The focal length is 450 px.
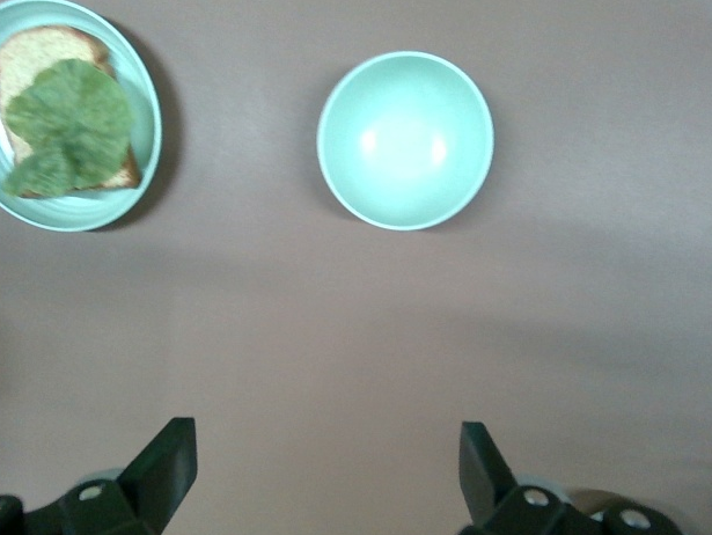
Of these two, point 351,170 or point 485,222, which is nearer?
point 351,170

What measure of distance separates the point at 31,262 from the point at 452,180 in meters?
0.426

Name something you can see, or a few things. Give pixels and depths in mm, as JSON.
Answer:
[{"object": "mint bowl", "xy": [405, 140], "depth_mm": 392}, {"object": "green plate", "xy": [146, 155], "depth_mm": 415}]

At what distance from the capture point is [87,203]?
1.421 ft

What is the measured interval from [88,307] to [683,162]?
1.908ft

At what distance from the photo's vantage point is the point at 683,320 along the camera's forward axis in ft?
1.357

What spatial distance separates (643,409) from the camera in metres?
0.433

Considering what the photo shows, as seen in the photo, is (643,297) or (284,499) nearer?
(643,297)

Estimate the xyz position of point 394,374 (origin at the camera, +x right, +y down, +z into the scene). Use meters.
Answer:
(0.038, 0.107, 0.447)

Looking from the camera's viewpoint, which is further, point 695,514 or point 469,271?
point 695,514

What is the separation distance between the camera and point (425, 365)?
442mm

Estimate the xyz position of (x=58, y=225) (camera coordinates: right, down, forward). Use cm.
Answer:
(-28.1, -4.0, 42.2)

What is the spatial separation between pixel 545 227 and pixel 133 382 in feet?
1.457

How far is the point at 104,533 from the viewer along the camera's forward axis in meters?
0.085

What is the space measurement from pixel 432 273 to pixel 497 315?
0.074 metres

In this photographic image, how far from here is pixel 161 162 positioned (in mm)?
425

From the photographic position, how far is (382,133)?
0.392m

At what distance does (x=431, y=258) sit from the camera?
0.422 metres
